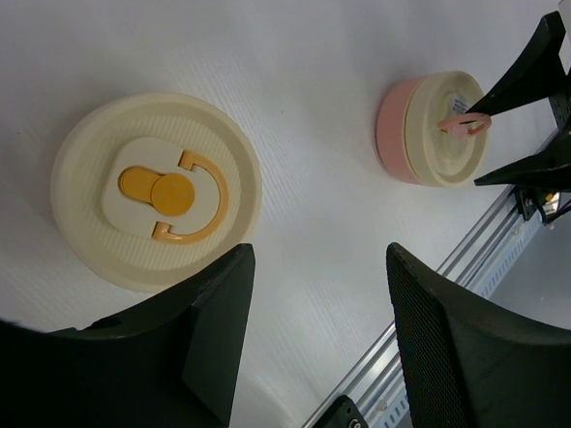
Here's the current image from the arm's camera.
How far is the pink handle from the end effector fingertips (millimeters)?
273 mm.
